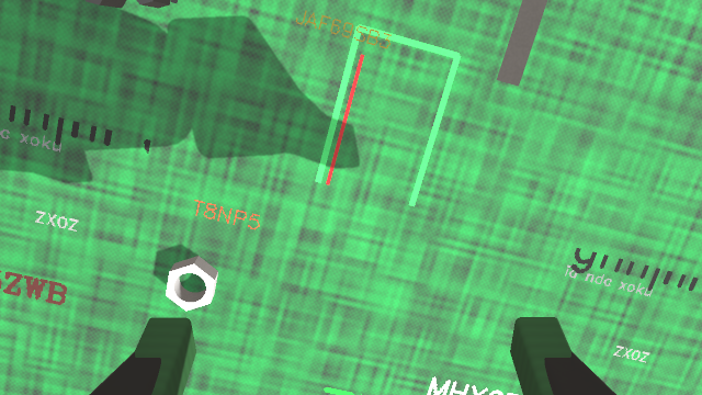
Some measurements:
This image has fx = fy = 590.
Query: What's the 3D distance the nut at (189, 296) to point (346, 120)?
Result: 6.9cm
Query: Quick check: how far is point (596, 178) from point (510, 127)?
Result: 3.0cm
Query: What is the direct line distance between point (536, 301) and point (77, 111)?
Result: 14.4cm
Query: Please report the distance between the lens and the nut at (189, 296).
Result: 17.3cm
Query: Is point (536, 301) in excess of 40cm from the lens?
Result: nope
